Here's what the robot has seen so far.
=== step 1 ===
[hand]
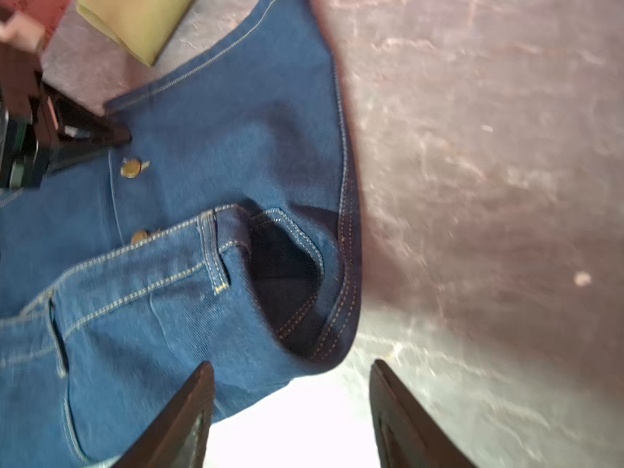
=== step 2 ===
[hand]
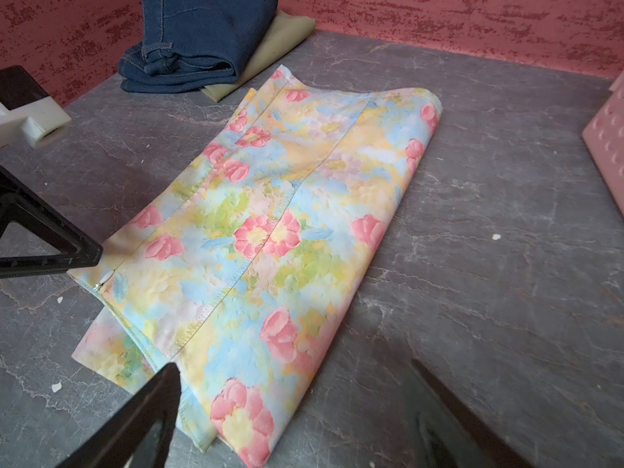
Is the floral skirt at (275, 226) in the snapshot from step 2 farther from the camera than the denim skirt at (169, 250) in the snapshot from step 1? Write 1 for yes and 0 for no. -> 1
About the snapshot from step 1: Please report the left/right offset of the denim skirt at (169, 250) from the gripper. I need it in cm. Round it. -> left 9 centimeters
